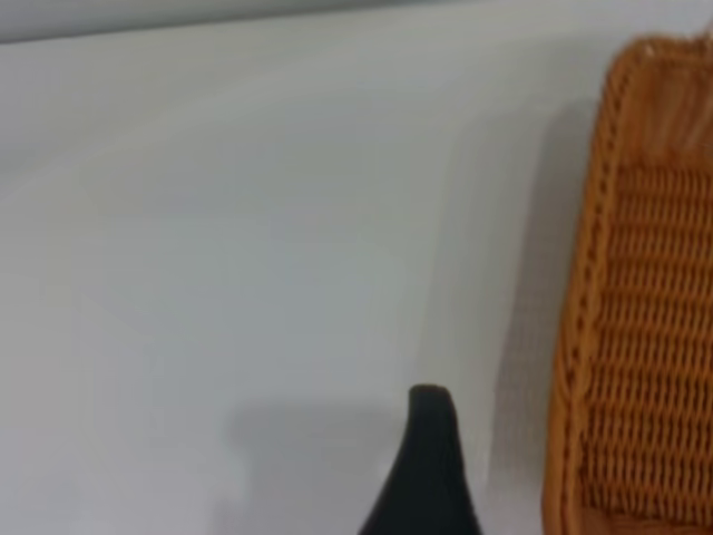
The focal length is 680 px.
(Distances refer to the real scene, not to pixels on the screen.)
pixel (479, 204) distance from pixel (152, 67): 26.6 cm
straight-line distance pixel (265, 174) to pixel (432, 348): 17.2 cm
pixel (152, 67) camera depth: 51.8 cm
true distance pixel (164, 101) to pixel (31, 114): 9.6 cm
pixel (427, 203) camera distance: 48.1 cm
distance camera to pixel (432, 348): 44.9 cm
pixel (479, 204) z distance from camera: 48.1 cm
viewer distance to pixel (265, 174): 48.9 cm
